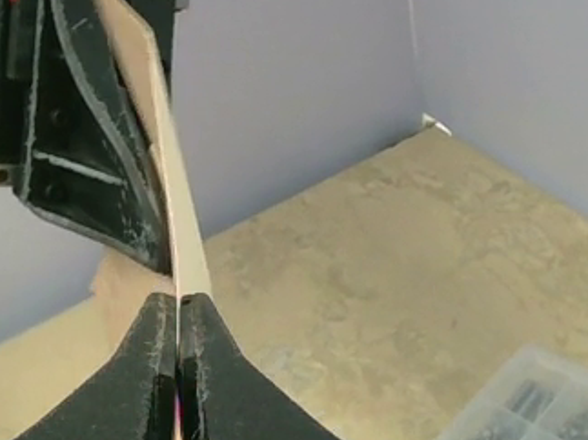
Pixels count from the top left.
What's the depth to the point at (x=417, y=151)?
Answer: Roughly 39.1 in from the viewpoint.
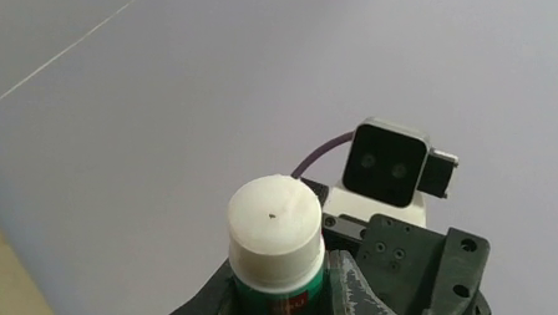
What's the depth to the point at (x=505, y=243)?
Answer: Roughly 29.0 in from the viewpoint.
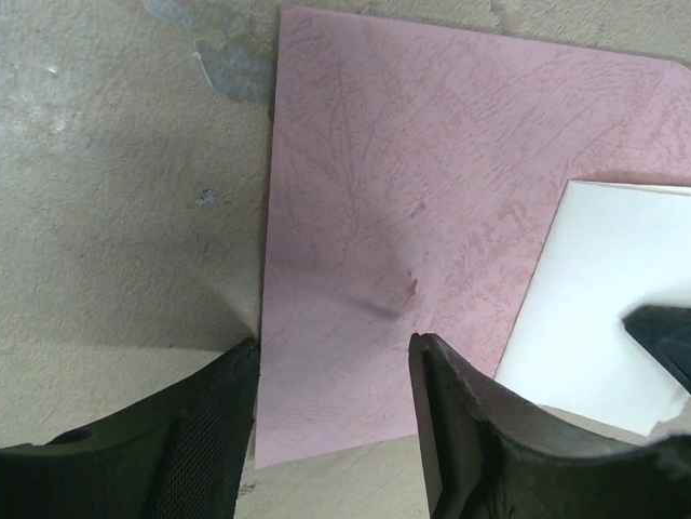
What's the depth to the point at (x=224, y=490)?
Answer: Roughly 4.3 in from the viewpoint.
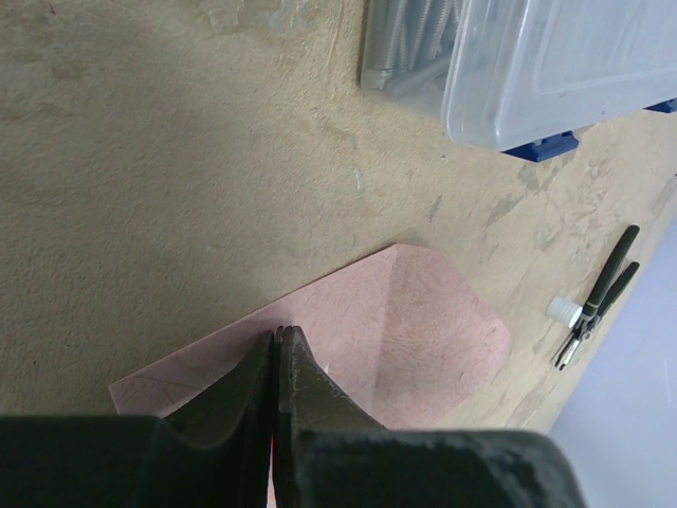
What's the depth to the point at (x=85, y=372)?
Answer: Roughly 4.1 in from the viewpoint.
